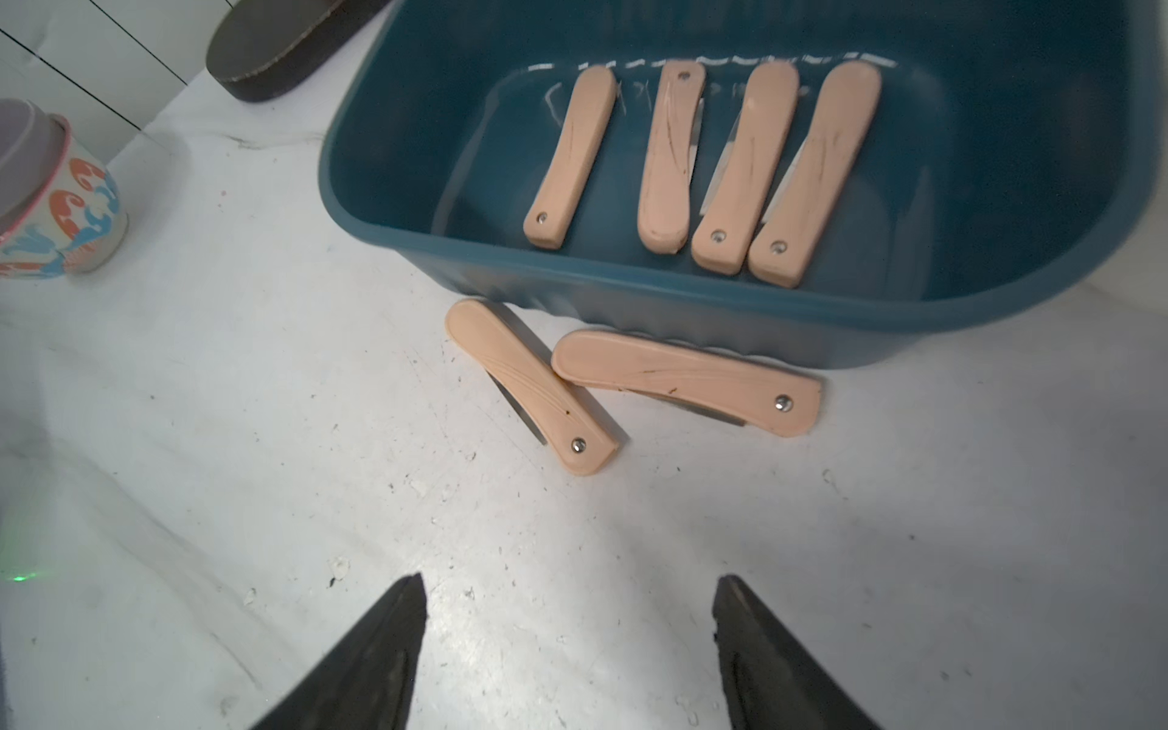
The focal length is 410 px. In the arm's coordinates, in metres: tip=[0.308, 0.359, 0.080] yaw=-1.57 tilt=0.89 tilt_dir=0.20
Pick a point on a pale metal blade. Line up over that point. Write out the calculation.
Pale metal blade: at (521, 412)
Where the gripper would land: (610, 583)
Error right in the image ≈ -0.037 m
Error up in the image ≈ 0.062 m
Image right, in the arm's axes = (cos(yaw), sin(yaw)) = (cos(-1.57), sin(-1.57)) = (0.001, -1.000)
Image up, in the arm's axes = (-sin(yaw), cos(yaw)) = (1.000, 0.001)
Move = error right × image right + error up × image up = -0.037 × (0.001, -1.000) + 0.062 × (1.000, 0.001) = (0.062, 0.037) m
New position = tip + move = (0.308, 0.359) + (0.062, 0.037) = (0.370, 0.396) m
Distance to move = √(0.062² + 0.037²) = 0.072 m
Lined up before the move (within 0.02 m)? 0.072 ≥ 0.02, so no
